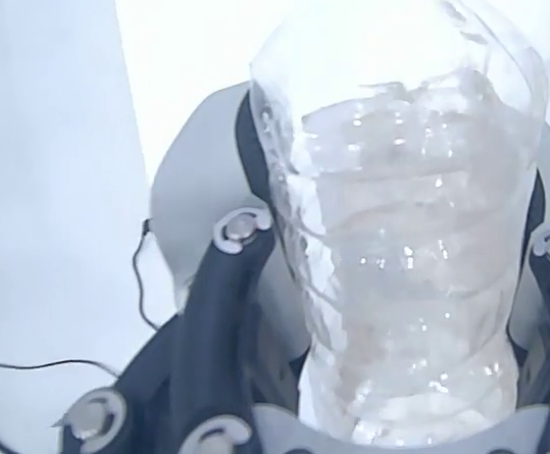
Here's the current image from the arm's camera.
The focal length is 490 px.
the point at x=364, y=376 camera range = 11 cm
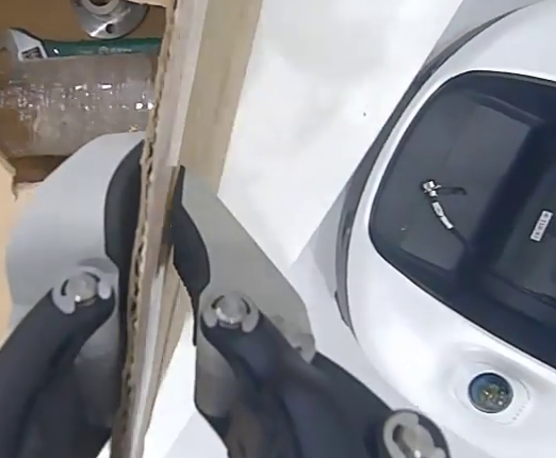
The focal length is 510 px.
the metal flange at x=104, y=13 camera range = 31 cm
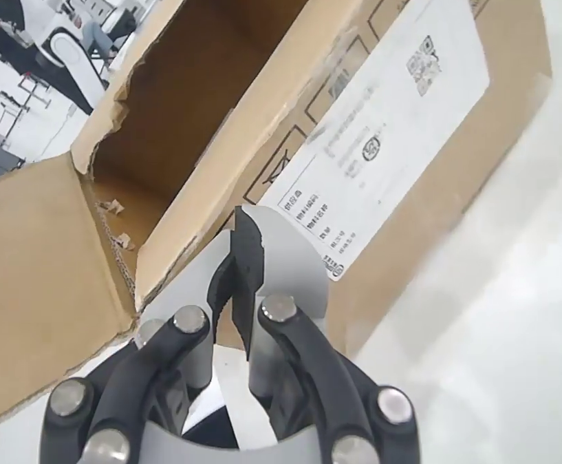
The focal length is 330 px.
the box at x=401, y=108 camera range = 15 cm
